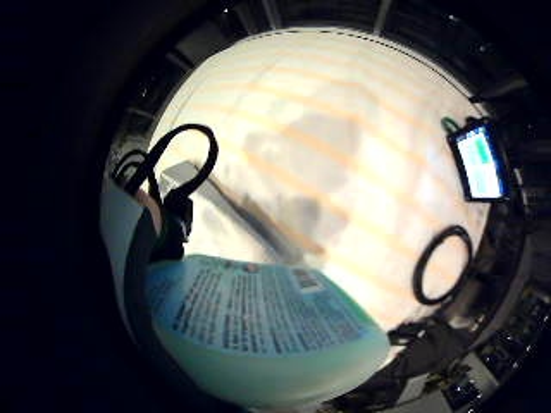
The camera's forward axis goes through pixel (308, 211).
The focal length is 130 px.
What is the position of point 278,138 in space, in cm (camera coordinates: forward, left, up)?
(17.8, 4.5, 11.0)

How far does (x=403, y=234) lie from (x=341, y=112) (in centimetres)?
20.4

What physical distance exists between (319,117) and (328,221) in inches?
6.08

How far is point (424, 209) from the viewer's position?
154mm

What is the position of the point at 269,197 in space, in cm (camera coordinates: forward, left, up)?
(18.5, 5.6, 2.1)

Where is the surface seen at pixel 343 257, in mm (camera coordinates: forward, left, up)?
(176, -50, -66)

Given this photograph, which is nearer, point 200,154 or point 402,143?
point 402,143

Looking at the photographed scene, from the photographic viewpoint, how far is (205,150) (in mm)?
197

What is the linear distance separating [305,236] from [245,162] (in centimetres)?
14.8

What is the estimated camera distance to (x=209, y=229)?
0.187 m

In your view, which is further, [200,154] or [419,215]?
[200,154]

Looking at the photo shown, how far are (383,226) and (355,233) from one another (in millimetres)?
41

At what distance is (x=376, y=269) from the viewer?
0.170 metres

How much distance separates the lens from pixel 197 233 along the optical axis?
0.635 ft

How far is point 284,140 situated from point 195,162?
199 millimetres

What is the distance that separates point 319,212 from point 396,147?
15.2cm

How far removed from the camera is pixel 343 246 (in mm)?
175

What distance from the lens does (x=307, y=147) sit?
6.81 inches

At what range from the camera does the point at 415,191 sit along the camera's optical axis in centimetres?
15.5

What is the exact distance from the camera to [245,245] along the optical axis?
0.584ft
